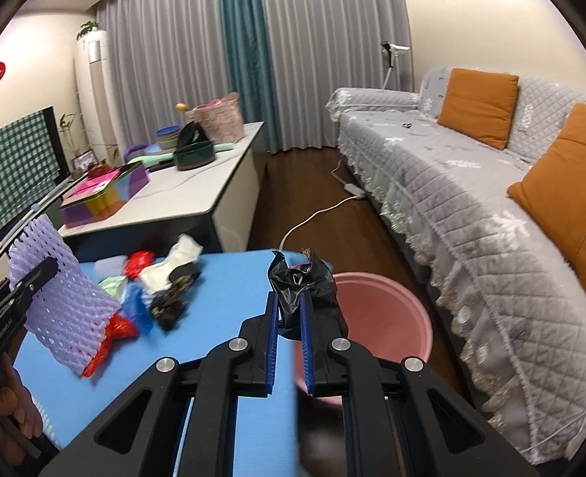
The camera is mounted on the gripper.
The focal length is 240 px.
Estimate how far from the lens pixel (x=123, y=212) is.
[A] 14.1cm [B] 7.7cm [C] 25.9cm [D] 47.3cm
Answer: [D]
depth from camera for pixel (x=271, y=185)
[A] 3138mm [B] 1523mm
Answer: [B]
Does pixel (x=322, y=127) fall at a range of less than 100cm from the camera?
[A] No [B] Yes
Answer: [A]
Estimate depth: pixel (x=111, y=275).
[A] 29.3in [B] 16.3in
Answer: [B]
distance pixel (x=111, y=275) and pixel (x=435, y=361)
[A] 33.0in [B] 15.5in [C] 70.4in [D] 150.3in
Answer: [A]
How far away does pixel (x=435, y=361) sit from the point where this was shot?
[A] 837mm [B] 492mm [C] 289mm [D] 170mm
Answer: [B]
